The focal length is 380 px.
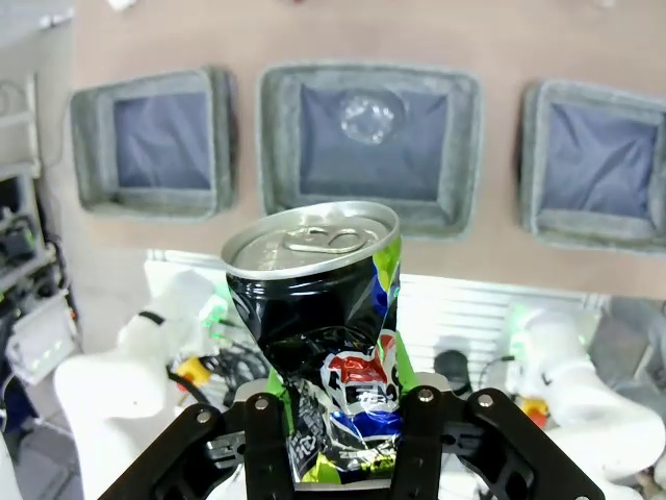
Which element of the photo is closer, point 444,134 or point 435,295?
point 444,134

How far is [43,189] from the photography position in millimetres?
1721

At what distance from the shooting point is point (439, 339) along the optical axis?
2.628 ft

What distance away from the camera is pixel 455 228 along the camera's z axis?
50.0cm

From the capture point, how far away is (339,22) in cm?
46.6

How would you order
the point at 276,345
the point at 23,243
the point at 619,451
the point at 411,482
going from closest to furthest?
the point at 411,482 < the point at 276,345 < the point at 619,451 < the point at 23,243

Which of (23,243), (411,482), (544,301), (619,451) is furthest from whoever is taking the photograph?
(23,243)

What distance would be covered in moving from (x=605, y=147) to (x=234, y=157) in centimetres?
57.7

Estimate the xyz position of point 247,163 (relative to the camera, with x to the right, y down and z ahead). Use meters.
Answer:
(-0.131, -0.153, 0.571)

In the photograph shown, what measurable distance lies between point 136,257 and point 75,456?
104.40 inches

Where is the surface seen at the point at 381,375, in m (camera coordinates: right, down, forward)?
(0.016, 0.036, 0.117)

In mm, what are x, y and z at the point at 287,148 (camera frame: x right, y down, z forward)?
(-63, -166, 540)

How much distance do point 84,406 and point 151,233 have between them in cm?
33.4

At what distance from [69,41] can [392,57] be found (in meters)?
1.866

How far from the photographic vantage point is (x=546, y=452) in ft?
0.265

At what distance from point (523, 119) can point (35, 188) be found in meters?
2.384

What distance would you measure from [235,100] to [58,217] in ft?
6.147

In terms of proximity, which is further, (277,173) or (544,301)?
(544,301)

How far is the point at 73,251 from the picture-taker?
184.2 centimetres

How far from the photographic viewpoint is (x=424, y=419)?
0.103 metres

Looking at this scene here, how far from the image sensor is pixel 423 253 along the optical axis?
0.580m

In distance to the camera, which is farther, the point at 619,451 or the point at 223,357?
the point at 223,357

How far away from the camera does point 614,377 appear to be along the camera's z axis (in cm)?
154.3
